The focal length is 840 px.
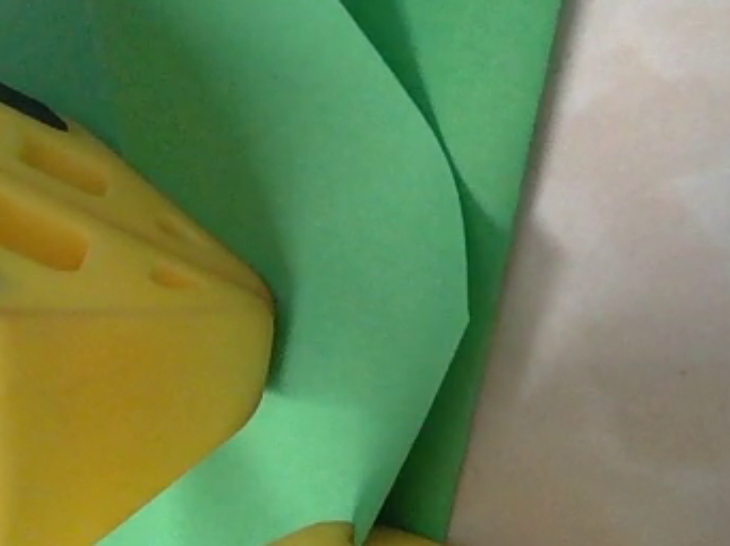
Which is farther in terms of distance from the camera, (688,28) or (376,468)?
(376,468)

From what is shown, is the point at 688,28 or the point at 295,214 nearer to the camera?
the point at 688,28

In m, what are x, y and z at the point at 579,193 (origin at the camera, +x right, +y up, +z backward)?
(0.019, 0.007, -0.073)

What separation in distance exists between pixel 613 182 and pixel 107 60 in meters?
0.063

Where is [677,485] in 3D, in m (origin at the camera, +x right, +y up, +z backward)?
(0.026, -0.018, -0.072)

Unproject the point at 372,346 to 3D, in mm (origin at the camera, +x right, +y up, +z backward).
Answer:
(1, -8, -87)

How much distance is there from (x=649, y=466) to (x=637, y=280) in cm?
1.6

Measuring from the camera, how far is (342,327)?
0.089 m

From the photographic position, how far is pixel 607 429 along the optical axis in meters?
0.075

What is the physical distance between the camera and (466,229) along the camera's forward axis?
0.078 m

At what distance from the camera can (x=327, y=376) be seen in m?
0.092

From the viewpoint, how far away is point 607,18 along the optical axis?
69 mm

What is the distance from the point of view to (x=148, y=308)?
0.076 m

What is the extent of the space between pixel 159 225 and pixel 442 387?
3.7cm

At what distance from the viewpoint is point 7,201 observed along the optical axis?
79mm

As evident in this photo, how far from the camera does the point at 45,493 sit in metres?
0.073

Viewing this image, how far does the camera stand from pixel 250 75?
0.088 m

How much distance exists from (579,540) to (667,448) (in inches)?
0.51

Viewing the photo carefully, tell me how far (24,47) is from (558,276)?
8.3 cm
